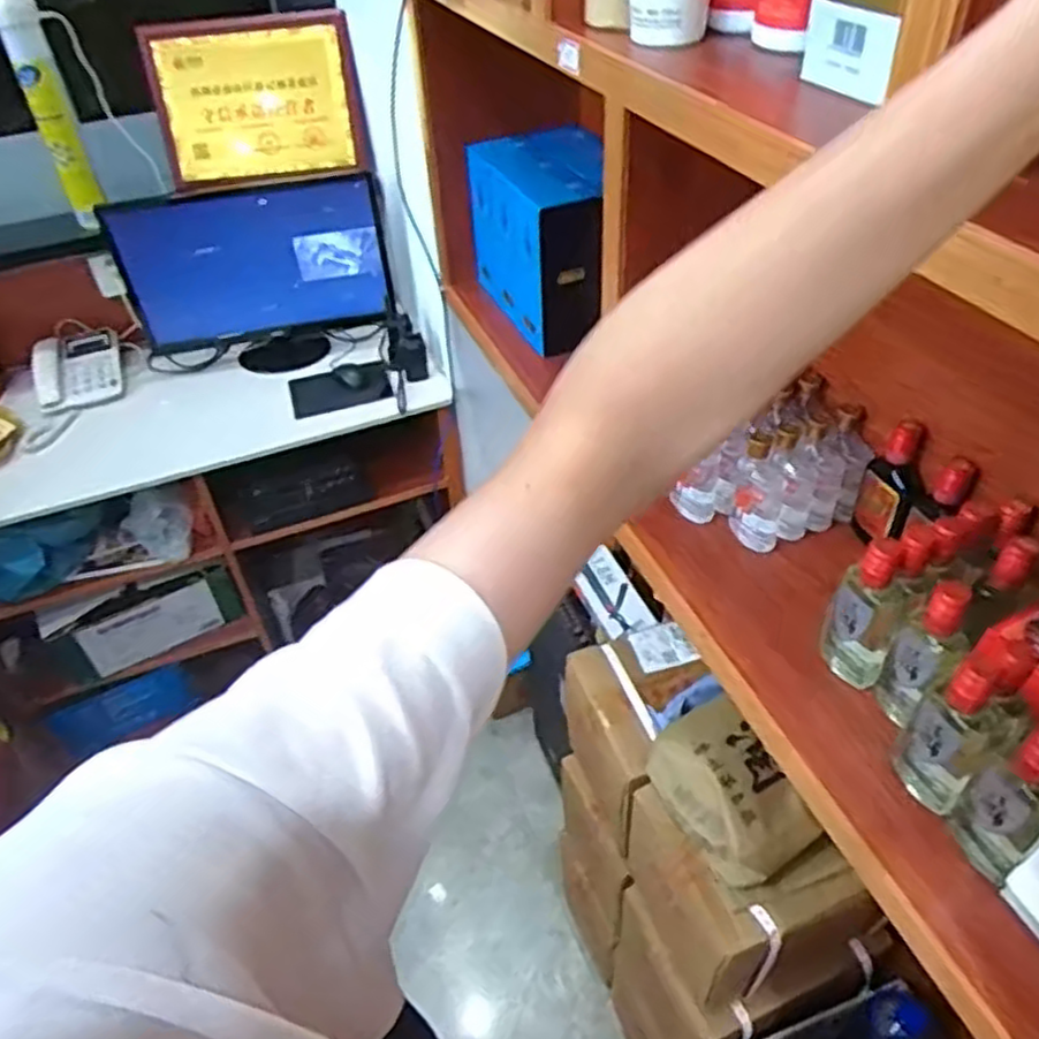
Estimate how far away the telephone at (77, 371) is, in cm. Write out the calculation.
Edge pixels: (31, 377), (122, 362)
Physical span across the view ≈ 19.0 cm
Span in pixels = √((122 − 31)² + (377 − 362)²) = 92 px
Focal length ≈ 810 px
Depth = focal length × physical span ÷ span in pixels = 810 × 19.0 ÷ 92 = 167.3 cm
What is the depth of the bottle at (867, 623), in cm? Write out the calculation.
Edge pixels: (895, 540), (839, 679)
Physical span across the view ≈ 13.8 cm
Span in pixels = √((895 − 839)² + (679 − 540)²) = 150 px
Depth = focal length × physical span ÷ span in pixels = 810 × 13.8 ÷ 150 = 74.5 cm
